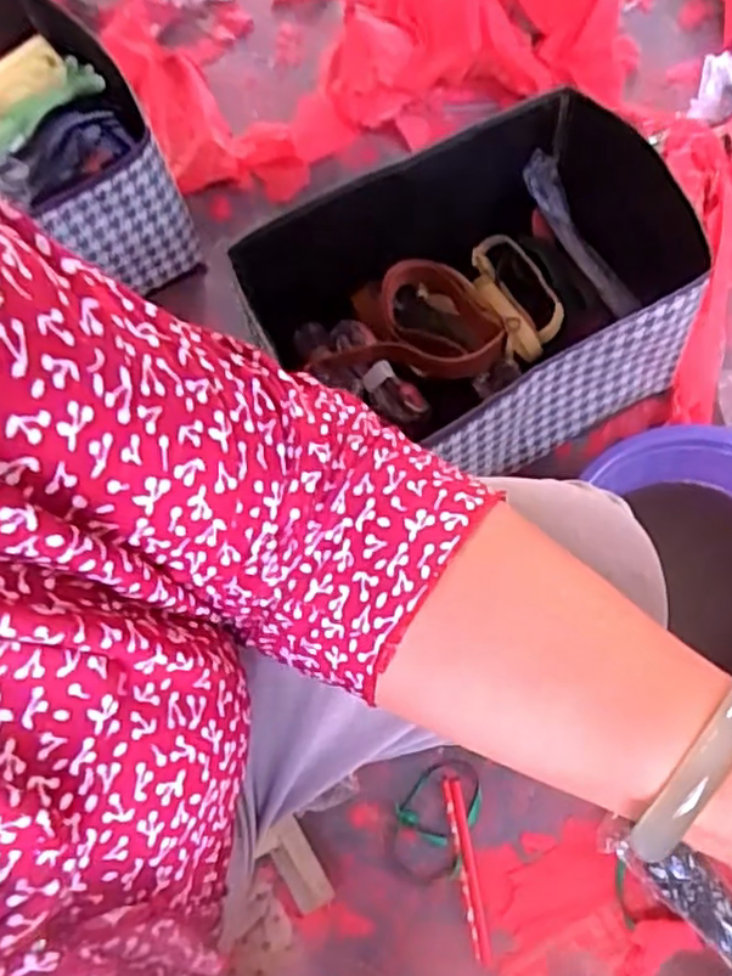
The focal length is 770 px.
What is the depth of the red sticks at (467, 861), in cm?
77.2
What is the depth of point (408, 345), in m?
0.821
